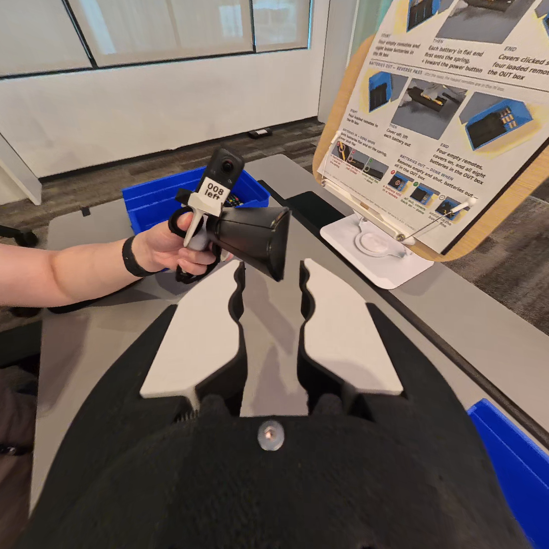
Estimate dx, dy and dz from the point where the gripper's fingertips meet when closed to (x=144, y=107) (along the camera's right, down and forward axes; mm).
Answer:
(-1278, -1638, 2121)

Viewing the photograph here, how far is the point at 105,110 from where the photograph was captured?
7.007 feet

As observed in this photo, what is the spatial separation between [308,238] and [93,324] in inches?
18.69

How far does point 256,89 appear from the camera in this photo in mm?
2674

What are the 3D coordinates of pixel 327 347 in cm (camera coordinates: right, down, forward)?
(1.7, 2.4, 7.5)

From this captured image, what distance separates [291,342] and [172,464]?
361 millimetres

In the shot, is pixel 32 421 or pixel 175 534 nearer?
pixel 175 534

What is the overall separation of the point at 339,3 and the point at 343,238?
3.381m

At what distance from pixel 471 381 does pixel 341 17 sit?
362.6 centimetres

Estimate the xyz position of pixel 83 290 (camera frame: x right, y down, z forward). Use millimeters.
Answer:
(-318, 26, 383)

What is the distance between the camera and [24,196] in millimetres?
2048

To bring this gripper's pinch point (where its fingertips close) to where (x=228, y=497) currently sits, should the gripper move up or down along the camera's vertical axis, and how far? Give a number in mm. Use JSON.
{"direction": "down", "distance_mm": 47}

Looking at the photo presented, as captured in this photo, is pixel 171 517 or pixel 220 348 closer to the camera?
pixel 171 517

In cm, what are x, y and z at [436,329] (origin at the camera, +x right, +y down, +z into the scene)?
(28.5, 9.6, 40.5)

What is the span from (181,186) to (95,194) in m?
2.106

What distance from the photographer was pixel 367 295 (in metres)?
0.454

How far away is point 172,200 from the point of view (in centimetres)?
60.1

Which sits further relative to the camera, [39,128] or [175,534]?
[39,128]

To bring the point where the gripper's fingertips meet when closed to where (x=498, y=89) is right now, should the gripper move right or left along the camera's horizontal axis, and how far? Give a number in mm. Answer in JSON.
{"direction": "right", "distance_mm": 254}

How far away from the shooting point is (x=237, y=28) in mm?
2305

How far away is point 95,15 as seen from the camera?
1.818 metres

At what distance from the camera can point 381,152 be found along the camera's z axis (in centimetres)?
37.5

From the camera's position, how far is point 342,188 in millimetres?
438

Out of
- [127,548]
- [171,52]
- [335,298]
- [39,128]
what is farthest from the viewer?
[171,52]

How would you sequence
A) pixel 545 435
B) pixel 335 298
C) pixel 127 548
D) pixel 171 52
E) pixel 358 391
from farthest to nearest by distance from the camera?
1. pixel 171 52
2. pixel 545 435
3. pixel 335 298
4. pixel 358 391
5. pixel 127 548

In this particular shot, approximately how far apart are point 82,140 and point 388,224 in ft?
9.684

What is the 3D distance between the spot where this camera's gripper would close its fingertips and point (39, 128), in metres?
3.015
